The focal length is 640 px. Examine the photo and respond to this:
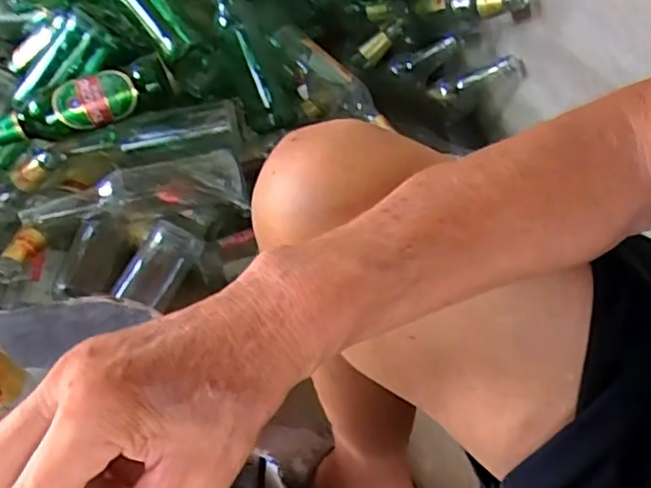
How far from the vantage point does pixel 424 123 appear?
102.6 centimetres

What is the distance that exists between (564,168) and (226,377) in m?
0.207

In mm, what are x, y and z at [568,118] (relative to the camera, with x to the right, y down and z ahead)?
(140, -72, 358)

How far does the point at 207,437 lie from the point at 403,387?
0.643 feet

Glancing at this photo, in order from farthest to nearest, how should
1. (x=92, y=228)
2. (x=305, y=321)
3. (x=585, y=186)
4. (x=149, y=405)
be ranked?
(x=92, y=228)
(x=585, y=186)
(x=305, y=321)
(x=149, y=405)

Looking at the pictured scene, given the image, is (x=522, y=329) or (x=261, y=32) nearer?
(x=522, y=329)

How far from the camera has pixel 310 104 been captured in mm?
980

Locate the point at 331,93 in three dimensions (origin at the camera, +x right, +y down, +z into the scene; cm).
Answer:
(1.1, -22.9, 97.9)

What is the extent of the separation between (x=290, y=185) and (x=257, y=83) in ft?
1.945

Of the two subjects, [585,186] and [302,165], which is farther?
[302,165]

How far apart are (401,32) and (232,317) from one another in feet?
2.872

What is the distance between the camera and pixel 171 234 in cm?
87.4

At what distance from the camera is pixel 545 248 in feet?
1.111

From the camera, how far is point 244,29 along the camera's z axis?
3.083ft

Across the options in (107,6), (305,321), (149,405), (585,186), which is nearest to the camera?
(149,405)

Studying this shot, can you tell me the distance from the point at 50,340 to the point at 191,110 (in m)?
0.402

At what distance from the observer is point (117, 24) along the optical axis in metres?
1.088

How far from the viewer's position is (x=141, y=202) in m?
0.892

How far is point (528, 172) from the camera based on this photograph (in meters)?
0.338

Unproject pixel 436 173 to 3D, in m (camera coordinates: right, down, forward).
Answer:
(0.062, -0.040, 0.356)

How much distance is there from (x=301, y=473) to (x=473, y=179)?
0.490 m

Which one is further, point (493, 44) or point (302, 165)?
point (493, 44)

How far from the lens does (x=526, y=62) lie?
0.894 meters
